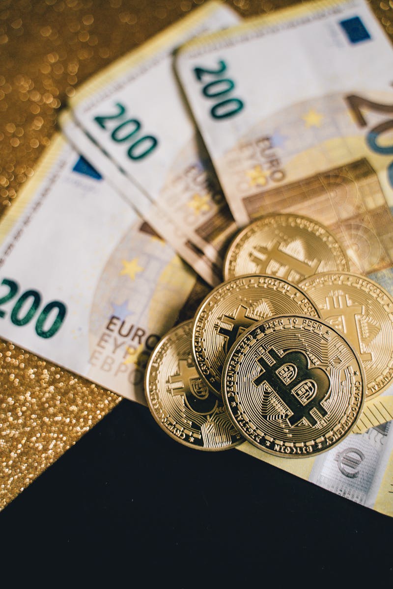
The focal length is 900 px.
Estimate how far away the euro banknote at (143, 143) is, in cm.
30.8
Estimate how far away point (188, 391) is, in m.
0.279
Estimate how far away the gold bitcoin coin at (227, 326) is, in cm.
27.5
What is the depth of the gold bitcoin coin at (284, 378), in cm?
26.8
